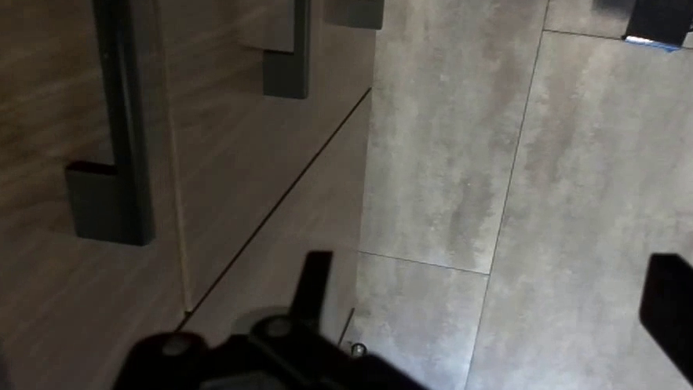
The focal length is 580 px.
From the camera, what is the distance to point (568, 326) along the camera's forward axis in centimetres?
108.4

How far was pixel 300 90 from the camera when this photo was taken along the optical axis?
0.452 m

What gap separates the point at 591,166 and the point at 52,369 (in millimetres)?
868

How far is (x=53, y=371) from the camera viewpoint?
0.872 feet

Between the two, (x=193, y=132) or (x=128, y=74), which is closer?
(x=128, y=74)

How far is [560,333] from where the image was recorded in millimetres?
1094

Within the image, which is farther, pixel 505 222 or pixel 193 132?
pixel 505 222

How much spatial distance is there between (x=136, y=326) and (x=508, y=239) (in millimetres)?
815

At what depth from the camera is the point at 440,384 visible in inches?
48.47

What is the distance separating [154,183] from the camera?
32.1 centimetres

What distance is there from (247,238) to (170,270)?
120 mm

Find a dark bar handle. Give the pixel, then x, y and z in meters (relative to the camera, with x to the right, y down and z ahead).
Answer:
(125,87), at (-0.084, -0.041, 0.228)

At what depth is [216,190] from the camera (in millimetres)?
403

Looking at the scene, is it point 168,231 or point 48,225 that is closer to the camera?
point 48,225

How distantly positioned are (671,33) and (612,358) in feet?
2.157

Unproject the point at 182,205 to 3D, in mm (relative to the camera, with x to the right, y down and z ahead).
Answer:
(-100, 7, 358)

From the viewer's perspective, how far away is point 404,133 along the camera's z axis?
0.994 m

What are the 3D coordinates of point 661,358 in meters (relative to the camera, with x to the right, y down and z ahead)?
(0.605, 0.314, 1.065)
